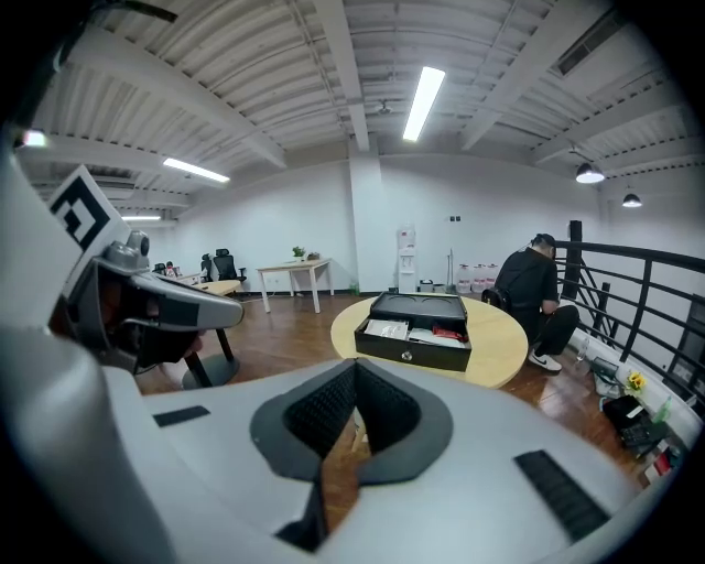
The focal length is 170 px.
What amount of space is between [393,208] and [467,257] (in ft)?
5.44

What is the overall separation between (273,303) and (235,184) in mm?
3000

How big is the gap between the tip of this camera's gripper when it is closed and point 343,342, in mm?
324

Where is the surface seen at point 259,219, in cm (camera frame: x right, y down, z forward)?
(-208.1, -130.0, 327.1)

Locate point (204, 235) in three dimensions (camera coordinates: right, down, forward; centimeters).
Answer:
(-412.4, -120.1, 360.0)

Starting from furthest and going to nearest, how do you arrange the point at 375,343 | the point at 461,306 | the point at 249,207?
1. the point at 249,207
2. the point at 461,306
3. the point at 375,343

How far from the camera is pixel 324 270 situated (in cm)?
327.2

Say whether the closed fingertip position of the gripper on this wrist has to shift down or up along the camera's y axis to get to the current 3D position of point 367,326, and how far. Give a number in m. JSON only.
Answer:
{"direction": "down", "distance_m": 0.066}

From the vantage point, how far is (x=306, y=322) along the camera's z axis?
2155 millimetres

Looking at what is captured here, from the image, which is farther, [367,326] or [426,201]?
[426,201]

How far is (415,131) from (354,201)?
1.46 meters

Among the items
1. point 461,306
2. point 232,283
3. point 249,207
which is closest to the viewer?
point 461,306

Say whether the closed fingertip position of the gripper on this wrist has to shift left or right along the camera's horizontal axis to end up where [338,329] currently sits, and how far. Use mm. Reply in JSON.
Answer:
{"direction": "left", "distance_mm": 37}

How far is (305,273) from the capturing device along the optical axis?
333.4cm

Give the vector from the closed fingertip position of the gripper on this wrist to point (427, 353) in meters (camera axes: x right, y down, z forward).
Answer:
(0.151, 0.092, 0.185)

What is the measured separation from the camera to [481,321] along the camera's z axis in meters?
0.43

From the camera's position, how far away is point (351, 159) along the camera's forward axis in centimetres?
258.6

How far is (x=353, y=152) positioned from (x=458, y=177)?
199.0 cm

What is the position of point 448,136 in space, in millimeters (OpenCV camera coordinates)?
(1797, -2699, 2307)

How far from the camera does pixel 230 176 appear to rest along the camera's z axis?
3.10 metres

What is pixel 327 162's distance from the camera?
2.79 m

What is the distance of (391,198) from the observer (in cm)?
280.2

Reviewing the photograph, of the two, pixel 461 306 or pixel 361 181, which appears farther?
pixel 361 181

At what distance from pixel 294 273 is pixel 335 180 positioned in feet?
6.70

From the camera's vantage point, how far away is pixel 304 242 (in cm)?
323.3

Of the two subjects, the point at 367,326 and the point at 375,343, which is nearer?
the point at 375,343

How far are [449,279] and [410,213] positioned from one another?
144.7 centimetres
